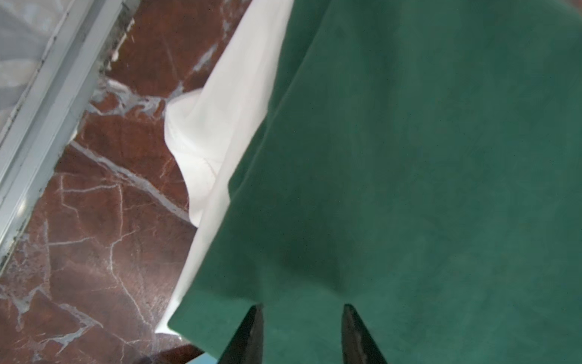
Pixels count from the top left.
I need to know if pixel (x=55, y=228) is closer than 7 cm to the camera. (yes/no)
no
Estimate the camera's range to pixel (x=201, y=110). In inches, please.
5.2 in
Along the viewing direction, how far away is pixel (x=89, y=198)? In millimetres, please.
164 mm
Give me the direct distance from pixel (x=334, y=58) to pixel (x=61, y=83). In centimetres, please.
20.0 cm
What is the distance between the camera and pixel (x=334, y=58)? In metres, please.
0.102 m
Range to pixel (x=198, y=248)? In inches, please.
5.2 in
